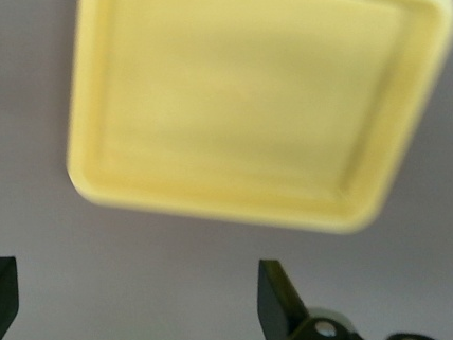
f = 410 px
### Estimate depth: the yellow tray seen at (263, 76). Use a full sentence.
From the viewpoint of this photo, the yellow tray is 16.1 inches away.

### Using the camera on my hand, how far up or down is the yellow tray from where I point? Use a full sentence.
In the wrist view, the vertical jog that puts the tool tip in line with the yellow tray is 2.9 inches up.

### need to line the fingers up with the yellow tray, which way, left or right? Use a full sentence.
To line up with the yellow tray, the gripper must shift right.

